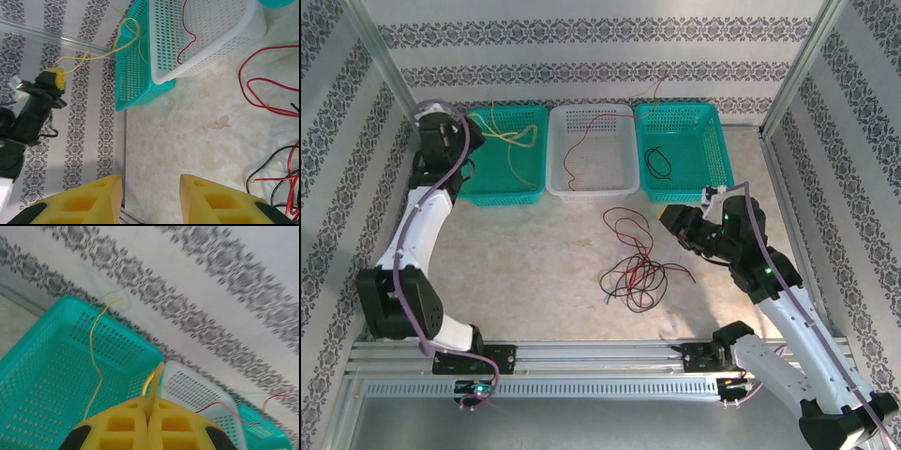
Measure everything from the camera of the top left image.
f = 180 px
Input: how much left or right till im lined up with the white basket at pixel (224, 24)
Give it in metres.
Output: Just about 0.165 m to the right.
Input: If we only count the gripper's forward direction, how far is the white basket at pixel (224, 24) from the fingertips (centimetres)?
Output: About 37.3 cm along the axis.
